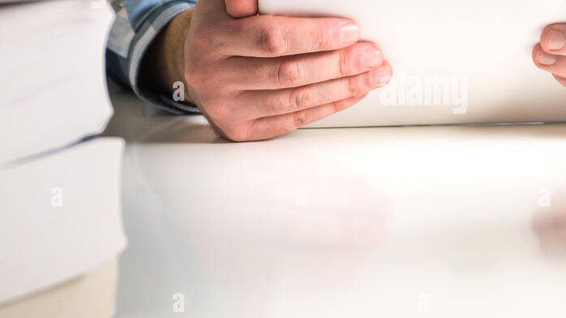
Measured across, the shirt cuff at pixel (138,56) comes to 6.0 centimeters.
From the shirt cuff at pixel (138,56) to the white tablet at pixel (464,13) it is 25.1 centimeters.
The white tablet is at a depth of 64.0 centimeters.
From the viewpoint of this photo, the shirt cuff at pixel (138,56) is 79.4 centimeters away.
